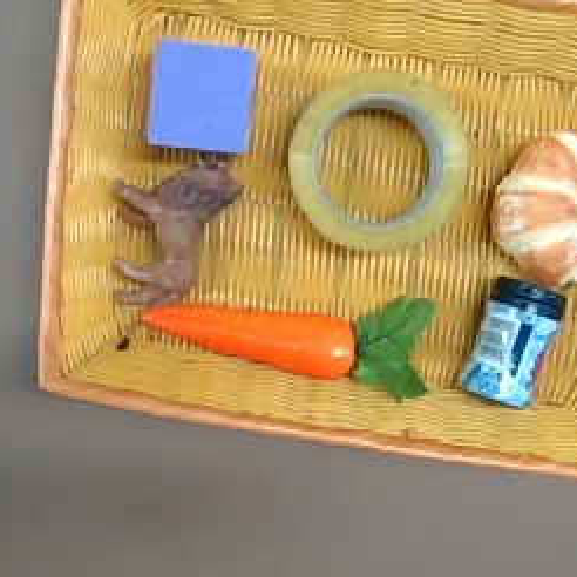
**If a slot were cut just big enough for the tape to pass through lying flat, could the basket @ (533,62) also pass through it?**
no

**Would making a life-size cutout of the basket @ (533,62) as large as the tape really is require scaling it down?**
yes

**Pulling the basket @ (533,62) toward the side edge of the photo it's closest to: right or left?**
right

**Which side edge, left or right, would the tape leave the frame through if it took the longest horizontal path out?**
left

